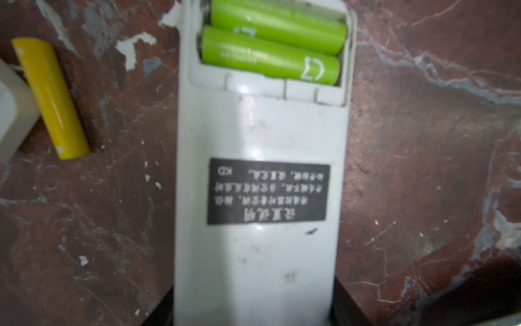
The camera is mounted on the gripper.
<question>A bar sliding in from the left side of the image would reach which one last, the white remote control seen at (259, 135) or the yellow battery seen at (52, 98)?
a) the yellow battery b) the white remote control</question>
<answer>b</answer>
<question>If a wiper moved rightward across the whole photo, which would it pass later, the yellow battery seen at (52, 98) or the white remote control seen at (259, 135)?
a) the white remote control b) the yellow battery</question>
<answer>a</answer>
